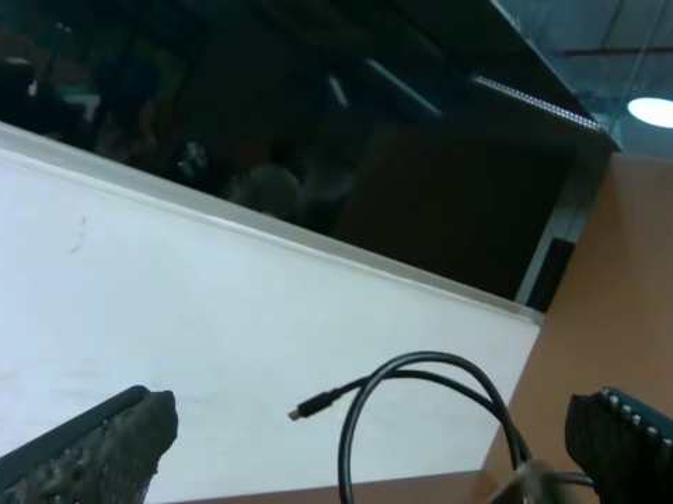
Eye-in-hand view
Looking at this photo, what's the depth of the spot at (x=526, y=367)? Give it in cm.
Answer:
The spot at (x=526, y=367) sits about 98.1 centimeters away.
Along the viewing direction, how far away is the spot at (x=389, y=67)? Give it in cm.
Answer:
I'd estimate 69.8 centimeters.
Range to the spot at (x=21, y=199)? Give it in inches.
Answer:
That's 16.5 inches.
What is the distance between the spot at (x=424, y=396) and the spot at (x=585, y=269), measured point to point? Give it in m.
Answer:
About 0.447 meters, straight-line.
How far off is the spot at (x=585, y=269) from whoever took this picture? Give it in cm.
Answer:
92.3 centimeters or so.
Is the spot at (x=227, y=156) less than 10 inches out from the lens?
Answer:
no
